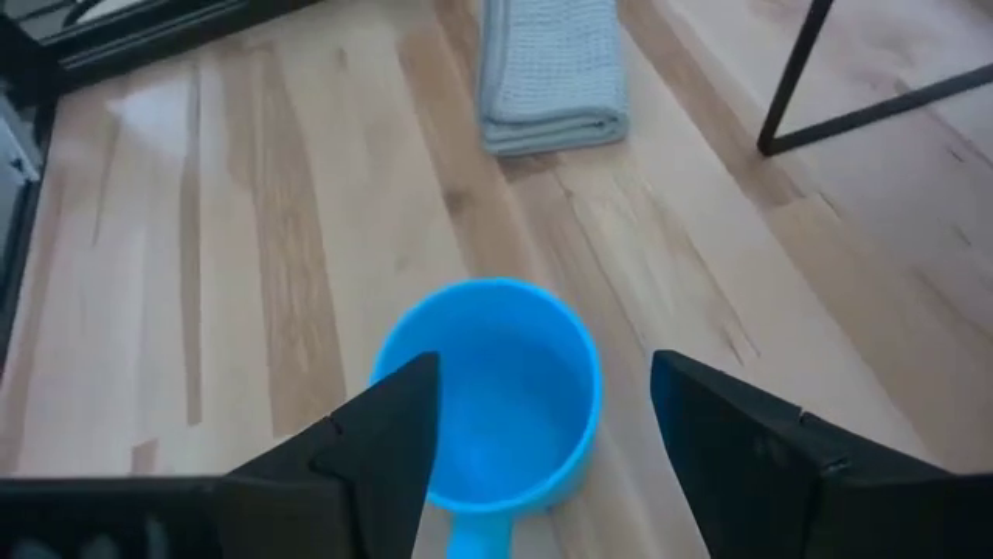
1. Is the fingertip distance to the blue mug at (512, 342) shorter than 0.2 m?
yes
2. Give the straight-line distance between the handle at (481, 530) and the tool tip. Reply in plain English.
The gap is 0.099 m.
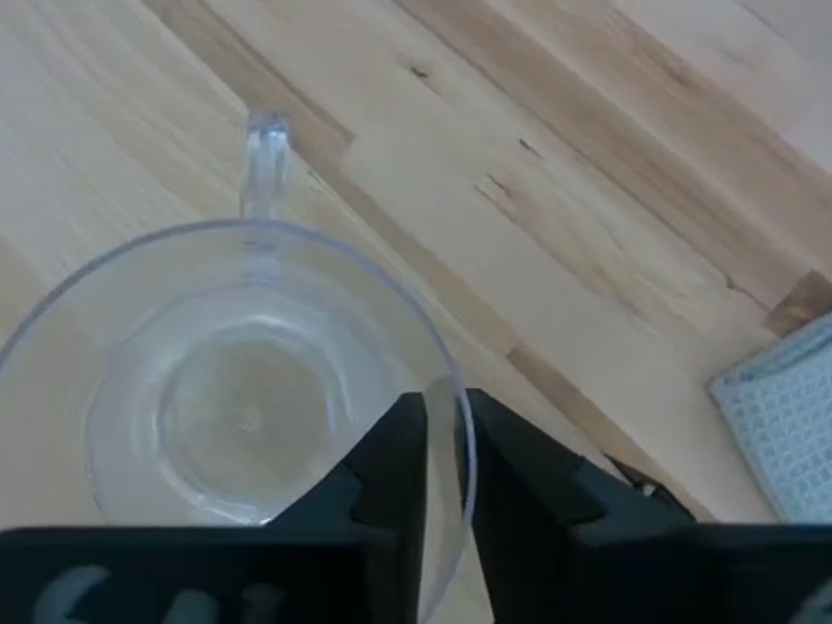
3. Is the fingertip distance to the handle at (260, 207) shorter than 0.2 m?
yes
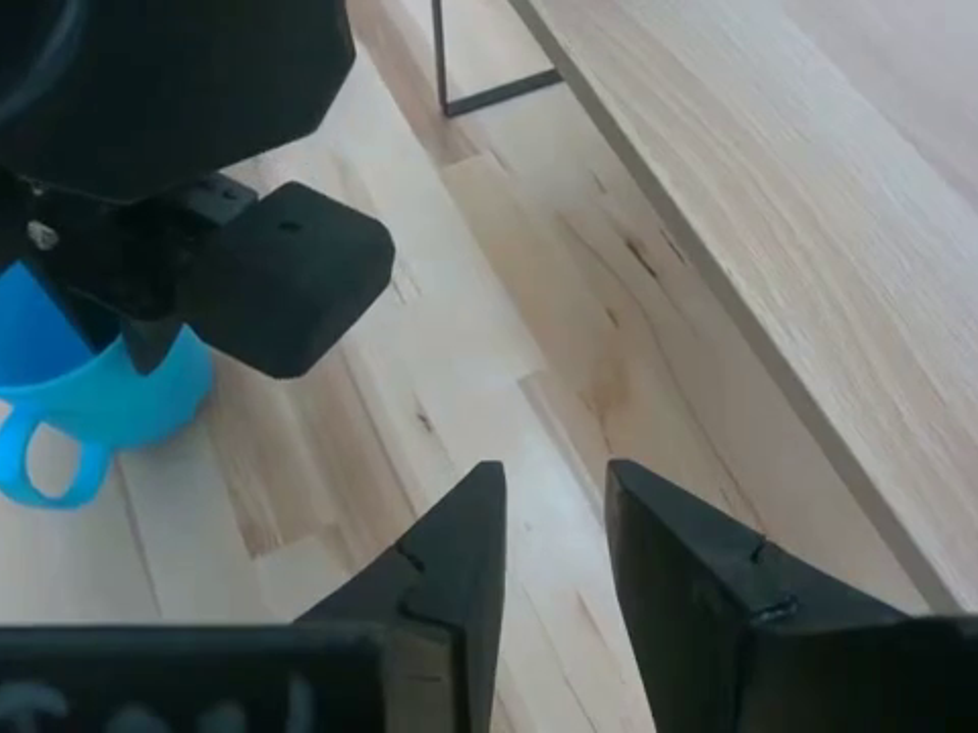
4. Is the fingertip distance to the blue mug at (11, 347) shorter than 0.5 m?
yes
